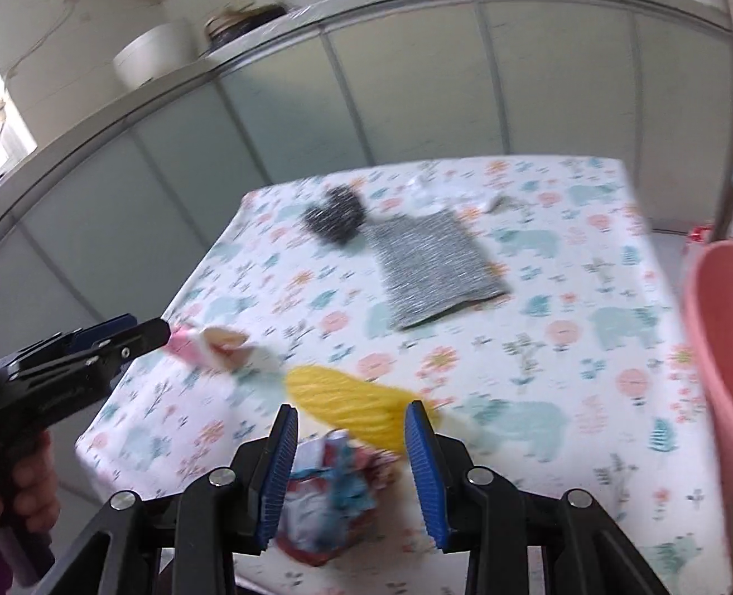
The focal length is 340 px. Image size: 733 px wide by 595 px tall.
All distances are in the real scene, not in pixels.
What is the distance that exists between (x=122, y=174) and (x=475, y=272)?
0.771 metres

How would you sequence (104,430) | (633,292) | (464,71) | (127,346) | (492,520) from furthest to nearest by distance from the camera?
(464,71)
(104,430)
(633,292)
(127,346)
(492,520)

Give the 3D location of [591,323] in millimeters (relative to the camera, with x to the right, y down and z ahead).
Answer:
(155, 15, 200)

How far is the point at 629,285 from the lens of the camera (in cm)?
20.8

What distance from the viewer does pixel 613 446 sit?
0.140 m

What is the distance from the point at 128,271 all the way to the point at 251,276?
500 millimetres

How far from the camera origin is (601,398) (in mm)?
163

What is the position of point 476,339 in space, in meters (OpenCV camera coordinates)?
(0.074, 0.028, 0.222)

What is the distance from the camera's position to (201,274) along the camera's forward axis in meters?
0.385

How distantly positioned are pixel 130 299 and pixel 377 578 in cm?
76.1

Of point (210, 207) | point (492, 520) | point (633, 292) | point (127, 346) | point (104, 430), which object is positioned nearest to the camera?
point (492, 520)

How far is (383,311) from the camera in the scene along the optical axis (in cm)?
26.5

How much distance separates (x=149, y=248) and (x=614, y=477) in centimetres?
88.4

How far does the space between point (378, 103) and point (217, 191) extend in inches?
20.27

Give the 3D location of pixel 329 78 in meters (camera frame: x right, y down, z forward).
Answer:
(-0.093, -0.597, 0.795)

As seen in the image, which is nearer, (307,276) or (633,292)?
(633,292)

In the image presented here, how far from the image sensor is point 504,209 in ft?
1.017

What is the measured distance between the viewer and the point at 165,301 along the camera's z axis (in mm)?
743

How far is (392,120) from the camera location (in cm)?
85.3

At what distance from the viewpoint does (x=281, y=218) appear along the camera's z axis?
0.424 metres

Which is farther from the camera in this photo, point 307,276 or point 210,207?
point 210,207

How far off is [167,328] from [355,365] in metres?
0.130

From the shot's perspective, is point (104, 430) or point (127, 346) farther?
point (104, 430)
